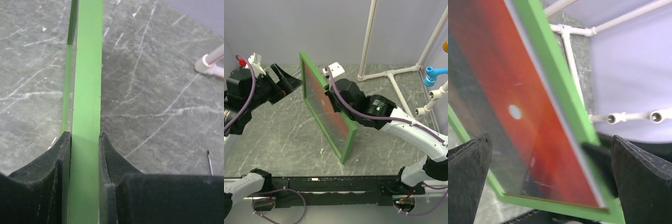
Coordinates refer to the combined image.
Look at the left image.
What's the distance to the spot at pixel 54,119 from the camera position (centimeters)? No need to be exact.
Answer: Approximately 46 centimeters.
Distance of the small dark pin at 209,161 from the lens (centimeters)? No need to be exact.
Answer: Approximately 52 centimeters.
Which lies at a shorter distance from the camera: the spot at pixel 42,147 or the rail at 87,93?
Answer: The rail at 87,93.
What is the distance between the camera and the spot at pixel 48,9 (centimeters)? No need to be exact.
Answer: Approximately 52 centimeters.
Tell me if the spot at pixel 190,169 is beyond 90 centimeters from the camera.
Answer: No.
